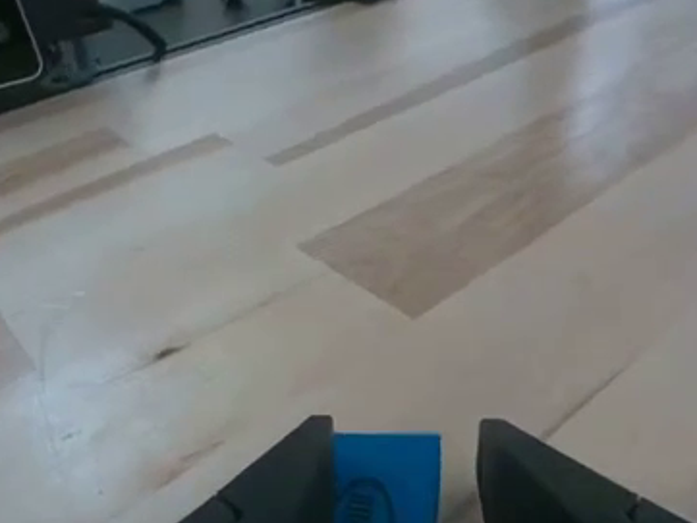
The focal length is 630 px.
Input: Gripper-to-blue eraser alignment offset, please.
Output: Left by 0.4 cm / down by 0.2 cm
